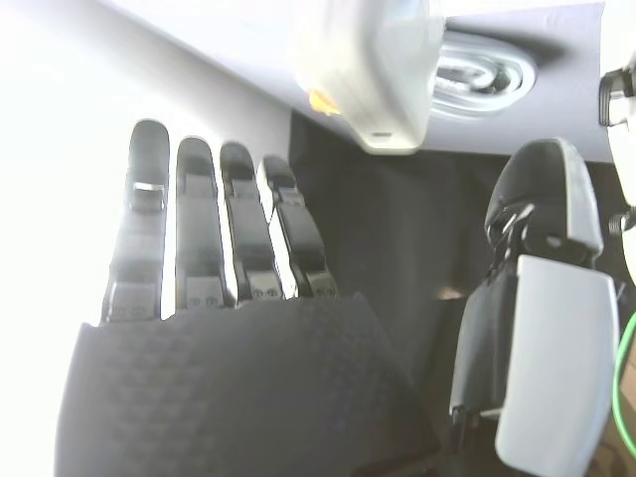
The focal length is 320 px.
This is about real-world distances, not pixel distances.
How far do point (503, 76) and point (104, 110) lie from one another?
0.376 m

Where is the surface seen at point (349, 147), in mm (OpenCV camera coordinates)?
(62, -229, 669)

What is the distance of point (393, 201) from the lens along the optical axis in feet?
2.133

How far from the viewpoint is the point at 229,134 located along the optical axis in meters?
0.444

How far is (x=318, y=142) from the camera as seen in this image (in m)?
0.601

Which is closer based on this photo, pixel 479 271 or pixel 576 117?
pixel 576 117

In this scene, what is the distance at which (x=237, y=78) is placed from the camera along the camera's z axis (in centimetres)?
42.7

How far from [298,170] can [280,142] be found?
0.225 feet

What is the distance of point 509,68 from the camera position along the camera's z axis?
222 millimetres

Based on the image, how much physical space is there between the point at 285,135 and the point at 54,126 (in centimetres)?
32.0

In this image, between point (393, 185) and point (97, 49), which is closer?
point (97, 49)

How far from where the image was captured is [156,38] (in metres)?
0.338

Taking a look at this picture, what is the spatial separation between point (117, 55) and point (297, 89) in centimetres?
21.4

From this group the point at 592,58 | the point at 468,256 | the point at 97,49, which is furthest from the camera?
the point at 468,256

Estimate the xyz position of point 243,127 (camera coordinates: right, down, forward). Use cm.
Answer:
(-11.1, -18.8, 46.1)

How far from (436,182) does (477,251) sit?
0.162 m

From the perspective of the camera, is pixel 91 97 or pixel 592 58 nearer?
pixel 592 58

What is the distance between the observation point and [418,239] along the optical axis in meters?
0.640

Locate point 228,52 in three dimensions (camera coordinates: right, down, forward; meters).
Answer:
(-0.103, -0.230, 0.348)

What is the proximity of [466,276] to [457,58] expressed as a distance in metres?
0.506

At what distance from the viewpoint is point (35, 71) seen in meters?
0.270

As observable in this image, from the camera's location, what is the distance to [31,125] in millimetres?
278

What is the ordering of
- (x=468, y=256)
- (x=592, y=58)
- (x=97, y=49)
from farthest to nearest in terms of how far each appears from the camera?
(x=468, y=256)
(x=97, y=49)
(x=592, y=58)
